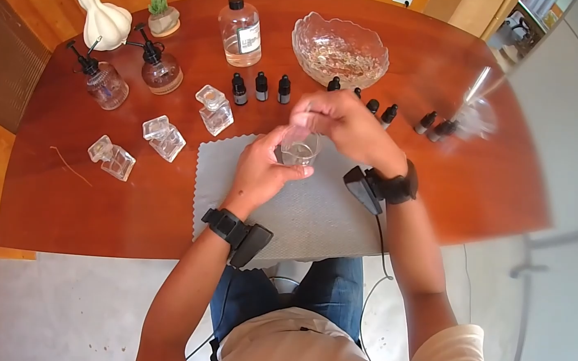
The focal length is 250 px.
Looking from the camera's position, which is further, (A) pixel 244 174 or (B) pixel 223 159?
(B) pixel 223 159

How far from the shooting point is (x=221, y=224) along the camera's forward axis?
1.072 ft

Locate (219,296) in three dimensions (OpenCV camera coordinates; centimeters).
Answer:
(-16.9, 28.4, 55.8)

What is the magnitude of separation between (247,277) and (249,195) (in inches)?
12.84

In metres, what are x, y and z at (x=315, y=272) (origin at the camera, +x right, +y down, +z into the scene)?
(0.078, 0.256, 0.678)

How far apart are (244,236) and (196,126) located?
0.23 meters

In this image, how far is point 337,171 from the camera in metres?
0.43

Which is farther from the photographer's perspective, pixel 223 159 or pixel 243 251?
pixel 223 159

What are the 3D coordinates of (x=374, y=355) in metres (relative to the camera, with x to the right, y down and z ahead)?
(0.463, 0.848, 0.986)

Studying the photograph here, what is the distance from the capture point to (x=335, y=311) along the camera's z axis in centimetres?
54.3

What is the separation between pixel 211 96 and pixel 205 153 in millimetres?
107

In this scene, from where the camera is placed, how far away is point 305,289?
2.049 ft

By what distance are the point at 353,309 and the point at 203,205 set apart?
0.45 meters

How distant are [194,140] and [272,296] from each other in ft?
1.39

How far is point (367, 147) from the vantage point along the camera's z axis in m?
0.28

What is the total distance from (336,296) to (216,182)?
0.41 meters

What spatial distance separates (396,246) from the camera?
0.34 m

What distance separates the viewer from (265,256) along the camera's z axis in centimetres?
38.0

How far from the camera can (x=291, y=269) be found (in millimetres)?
1143

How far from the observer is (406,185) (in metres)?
0.27
